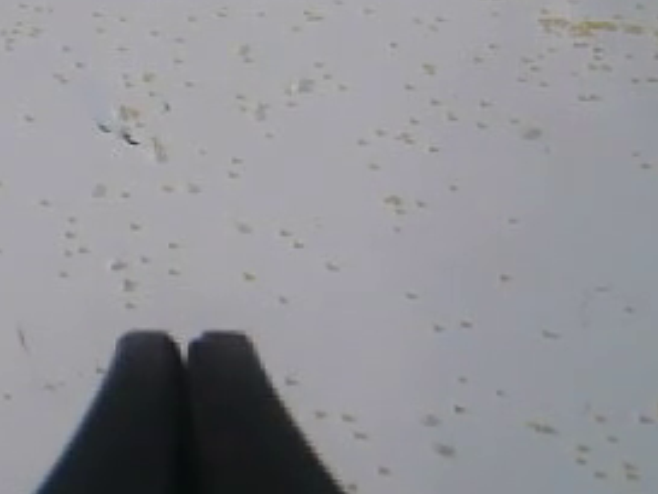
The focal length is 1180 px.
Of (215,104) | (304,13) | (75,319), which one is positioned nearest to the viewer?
(75,319)

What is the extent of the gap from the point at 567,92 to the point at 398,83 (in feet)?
0.15

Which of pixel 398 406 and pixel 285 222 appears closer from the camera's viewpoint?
pixel 398 406

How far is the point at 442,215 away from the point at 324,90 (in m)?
0.05

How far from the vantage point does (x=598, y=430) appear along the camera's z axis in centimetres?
26.9

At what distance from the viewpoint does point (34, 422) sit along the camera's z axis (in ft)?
0.86

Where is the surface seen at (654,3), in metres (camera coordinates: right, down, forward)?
(0.094, -0.072, 0.358)

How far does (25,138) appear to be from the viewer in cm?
31.7

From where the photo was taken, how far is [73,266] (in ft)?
0.95

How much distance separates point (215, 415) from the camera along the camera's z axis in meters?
0.10

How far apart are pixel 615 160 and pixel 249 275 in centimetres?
10.0

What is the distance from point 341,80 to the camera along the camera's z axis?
334mm

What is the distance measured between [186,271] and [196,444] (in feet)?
0.65

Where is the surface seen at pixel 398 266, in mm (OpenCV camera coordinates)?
(17, 4, 294)

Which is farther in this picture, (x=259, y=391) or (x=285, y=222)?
(x=285, y=222)

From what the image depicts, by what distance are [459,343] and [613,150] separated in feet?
0.25

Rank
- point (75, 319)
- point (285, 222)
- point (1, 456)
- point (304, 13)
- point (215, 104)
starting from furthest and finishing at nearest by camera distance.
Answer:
point (304, 13) > point (215, 104) > point (285, 222) > point (75, 319) > point (1, 456)

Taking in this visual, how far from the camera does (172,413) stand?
0.10 meters

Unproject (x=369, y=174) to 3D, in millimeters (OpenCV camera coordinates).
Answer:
(11, -19, 312)

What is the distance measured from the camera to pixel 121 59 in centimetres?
33.8

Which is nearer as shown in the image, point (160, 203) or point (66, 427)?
point (66, 427)

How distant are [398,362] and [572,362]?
3.8cm

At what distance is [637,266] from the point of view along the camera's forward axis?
11.69 inches
